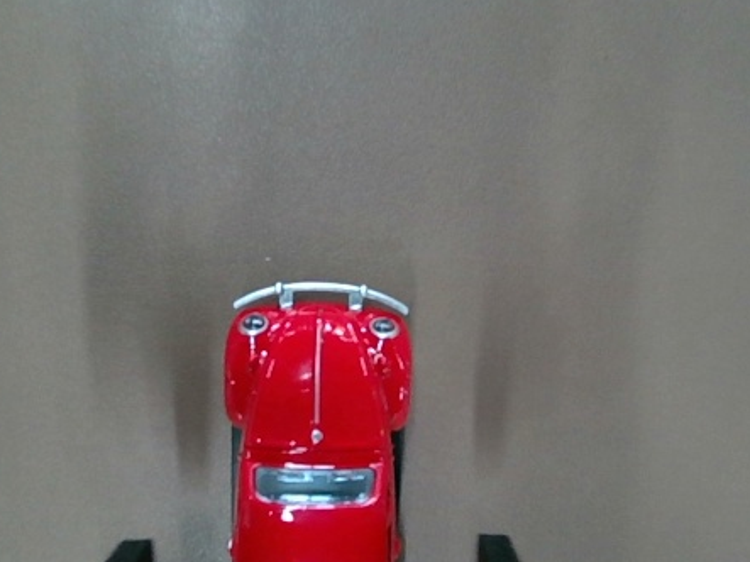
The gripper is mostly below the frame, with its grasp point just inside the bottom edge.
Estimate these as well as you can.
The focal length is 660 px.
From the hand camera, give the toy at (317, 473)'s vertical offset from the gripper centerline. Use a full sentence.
Seen from the wrist camera, the toy at (317, 473) sits off the gripper axis vertically, at 2.8 centimeters up.
